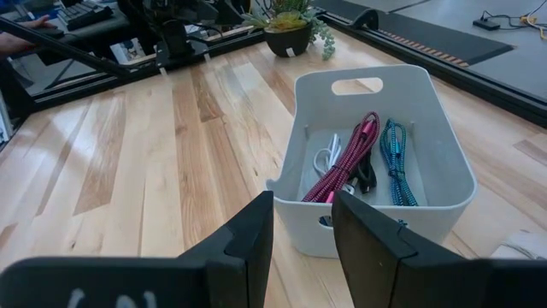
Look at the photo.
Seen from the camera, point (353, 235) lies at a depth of 8.4 centimetres.
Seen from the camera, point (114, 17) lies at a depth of 94.5 centimetres.
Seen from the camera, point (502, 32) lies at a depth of 237.4 centimetres.
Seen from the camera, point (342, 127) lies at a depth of 35.4 centimetres.
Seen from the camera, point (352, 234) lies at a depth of 8.5 centimetres.
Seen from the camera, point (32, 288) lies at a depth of 3.4 centimetres.
